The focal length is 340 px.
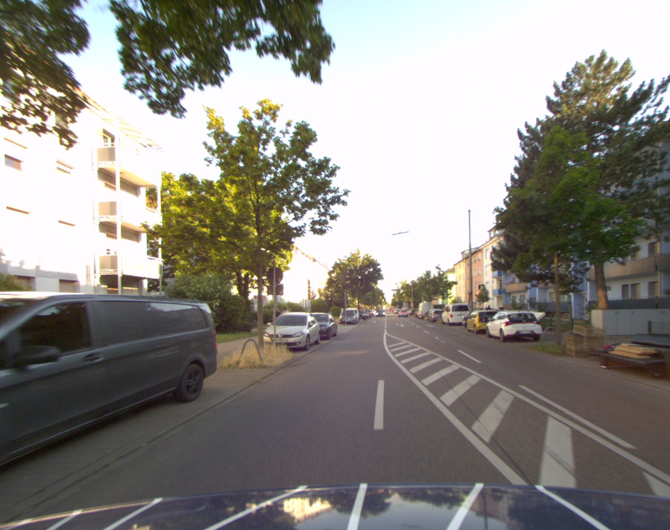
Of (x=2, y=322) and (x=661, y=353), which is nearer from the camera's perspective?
(x=2, y=322)

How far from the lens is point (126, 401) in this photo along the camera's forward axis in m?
4.61

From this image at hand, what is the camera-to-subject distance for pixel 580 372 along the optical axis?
27.5 feet

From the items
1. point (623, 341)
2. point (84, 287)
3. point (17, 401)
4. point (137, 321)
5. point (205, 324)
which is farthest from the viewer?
point (84, 287)

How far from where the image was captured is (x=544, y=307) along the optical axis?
3280 cm

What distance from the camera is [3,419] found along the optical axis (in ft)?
10.7

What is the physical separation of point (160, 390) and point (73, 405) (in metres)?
1.43

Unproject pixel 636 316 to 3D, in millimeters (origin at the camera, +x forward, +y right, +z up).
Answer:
(14737, 14255, -2378)

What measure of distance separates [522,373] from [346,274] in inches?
1398

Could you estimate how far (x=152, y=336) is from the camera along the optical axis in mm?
5321

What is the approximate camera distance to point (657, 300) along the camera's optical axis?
66.3ft

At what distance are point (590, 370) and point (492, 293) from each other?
165 ft

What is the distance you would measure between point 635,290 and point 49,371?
3274cm

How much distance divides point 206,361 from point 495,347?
40.0ft

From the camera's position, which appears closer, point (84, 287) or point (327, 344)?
point (327, 344)

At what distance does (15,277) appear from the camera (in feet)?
49.3

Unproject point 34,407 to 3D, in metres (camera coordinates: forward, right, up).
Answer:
(3.49, -2.95, -1.42)

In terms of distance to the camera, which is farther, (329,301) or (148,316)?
(329,301)

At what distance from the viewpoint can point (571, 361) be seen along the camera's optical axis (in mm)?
9854

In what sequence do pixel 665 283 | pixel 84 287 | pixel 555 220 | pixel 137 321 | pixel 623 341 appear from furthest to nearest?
pixel 665 283
pixel 84 287
pixel 623 341
pixel 555 220
pixel 137 321

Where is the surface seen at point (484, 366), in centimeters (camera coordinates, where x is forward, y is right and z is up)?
(901, 425, -286)

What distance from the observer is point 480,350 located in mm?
12810

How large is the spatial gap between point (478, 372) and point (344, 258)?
122 ft
